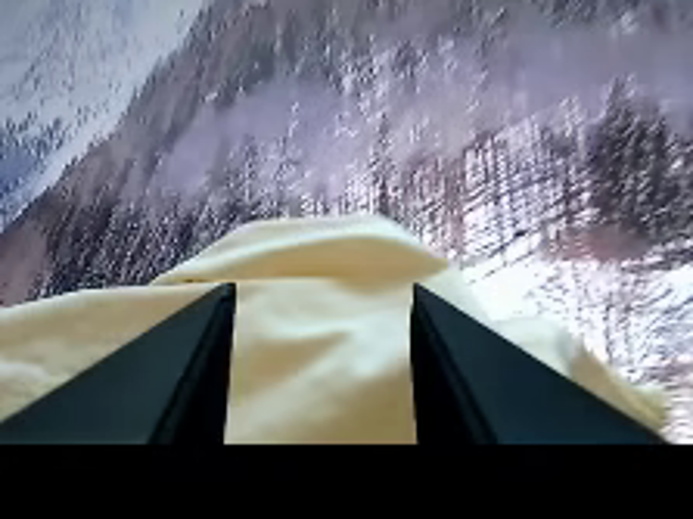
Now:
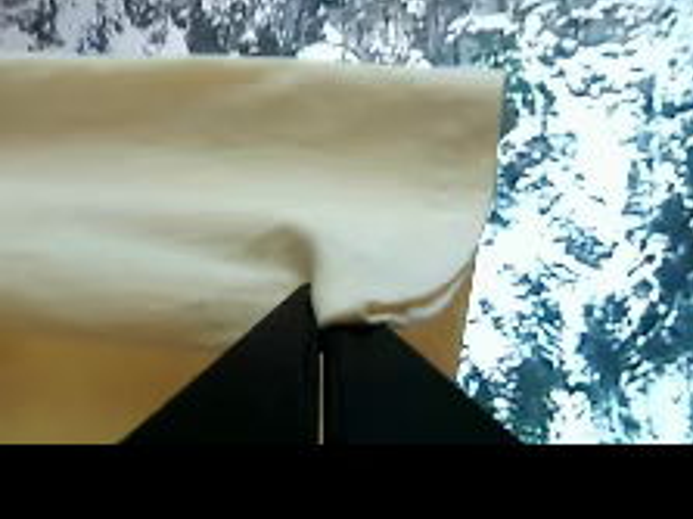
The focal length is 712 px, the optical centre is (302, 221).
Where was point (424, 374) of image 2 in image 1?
on the gripper
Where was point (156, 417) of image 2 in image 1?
on the gripper
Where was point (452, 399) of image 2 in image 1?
on the gripper
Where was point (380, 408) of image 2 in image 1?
on the gripper
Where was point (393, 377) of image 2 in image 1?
on the gripper
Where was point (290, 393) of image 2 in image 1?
on the gripper
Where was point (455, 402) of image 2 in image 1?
on the gripper
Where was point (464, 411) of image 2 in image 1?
on the gripper
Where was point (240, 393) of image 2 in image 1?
on the gripper
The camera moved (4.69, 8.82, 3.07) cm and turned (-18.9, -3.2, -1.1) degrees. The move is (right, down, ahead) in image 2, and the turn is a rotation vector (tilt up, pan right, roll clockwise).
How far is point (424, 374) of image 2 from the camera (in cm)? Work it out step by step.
In image 1: it moves with the camera, so can't triangulate
Estimated depth ~ 11.8 cm
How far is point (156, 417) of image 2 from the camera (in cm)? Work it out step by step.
In image 1: it moves with the camera, so can't triangulate
Estimated depth ~ 10.3 cm
